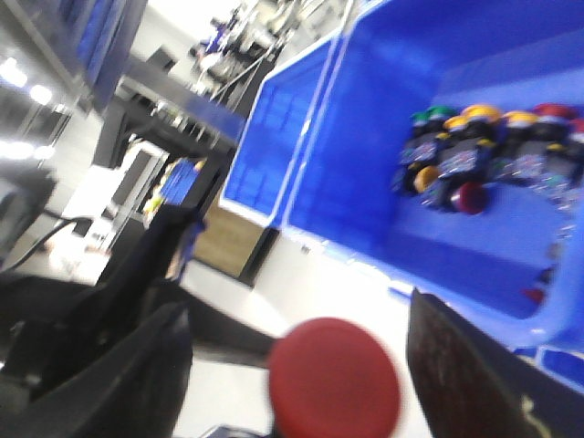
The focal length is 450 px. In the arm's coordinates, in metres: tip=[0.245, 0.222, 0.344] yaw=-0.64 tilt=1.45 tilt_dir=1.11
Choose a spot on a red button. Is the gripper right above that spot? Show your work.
Red button: pixel (333, 379)
Where the gripper would land: (399, 375)
Gap right in the image ≈ -0.012 m
Gap up in the image ≈ 0.001 m
Image right, in the arm's axes = (cos(yaw), sin(yaw)) = (cos(-0.64), sin(-0.64)) = (0.802, -0.597)
Image up, in the arm's axes = (-sin(yaw), cos(yaw)) = (0.597, 0.802)
Move = gap right × image right + gap up × image up = -0.012 × (0.802, -0.597) + 0.001 × (0.597, 0.802) = (-0.009, 0.008) m
New position = tip + move = (0.245, 0.222) + (-0.009, 0.008) = (0.236, 0.230) m
Length of the move = √((-0.009)² + 0.008²) = 0.012 m
Lined up (within 0.02 m)? 0.012 < 0.02, so yes
